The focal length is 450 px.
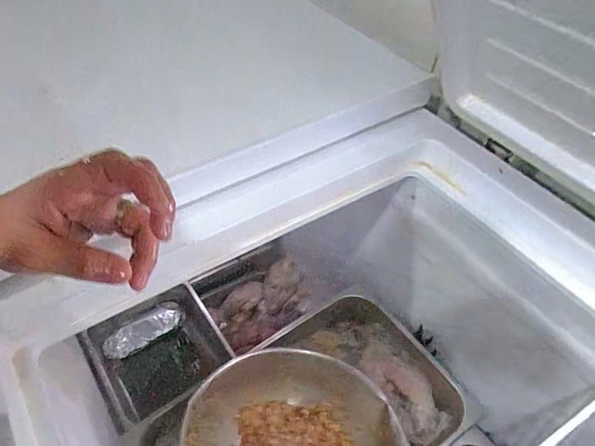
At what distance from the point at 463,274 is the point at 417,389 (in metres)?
0.24

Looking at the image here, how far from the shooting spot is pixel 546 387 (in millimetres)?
646

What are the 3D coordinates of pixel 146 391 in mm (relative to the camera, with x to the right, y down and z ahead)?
(-349, 389, 973)

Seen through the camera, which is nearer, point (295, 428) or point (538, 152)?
point (538, 152)

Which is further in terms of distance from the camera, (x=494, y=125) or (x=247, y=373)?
(x=247, y=373)

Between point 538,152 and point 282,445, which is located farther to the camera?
point 282,445

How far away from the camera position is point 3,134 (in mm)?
1831

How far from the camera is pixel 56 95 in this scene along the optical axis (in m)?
1.72

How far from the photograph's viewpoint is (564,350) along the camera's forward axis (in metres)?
0.59

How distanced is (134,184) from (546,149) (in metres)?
0.48

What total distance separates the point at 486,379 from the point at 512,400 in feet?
0.17

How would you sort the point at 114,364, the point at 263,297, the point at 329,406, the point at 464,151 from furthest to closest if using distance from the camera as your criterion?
the point at 263,297 > the point at 114,364 > the point at 329,406 > the point at 464,151

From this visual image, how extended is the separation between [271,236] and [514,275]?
332mm

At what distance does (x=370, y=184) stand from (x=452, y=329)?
329 millimetres

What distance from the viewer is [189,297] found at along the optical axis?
3.448 feet

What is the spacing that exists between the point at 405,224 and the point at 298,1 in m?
0.41

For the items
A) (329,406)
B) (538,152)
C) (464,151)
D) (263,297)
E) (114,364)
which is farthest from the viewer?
(263,297)

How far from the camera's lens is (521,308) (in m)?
0.64

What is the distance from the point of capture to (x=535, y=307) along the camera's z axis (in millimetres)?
616

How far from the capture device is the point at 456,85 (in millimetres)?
770

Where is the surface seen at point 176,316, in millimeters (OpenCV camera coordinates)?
(-295, 229, 1049)

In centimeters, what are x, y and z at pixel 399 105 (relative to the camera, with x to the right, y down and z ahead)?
(14.6, -16.8, 70.4)

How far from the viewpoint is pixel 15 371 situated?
17.47 inches
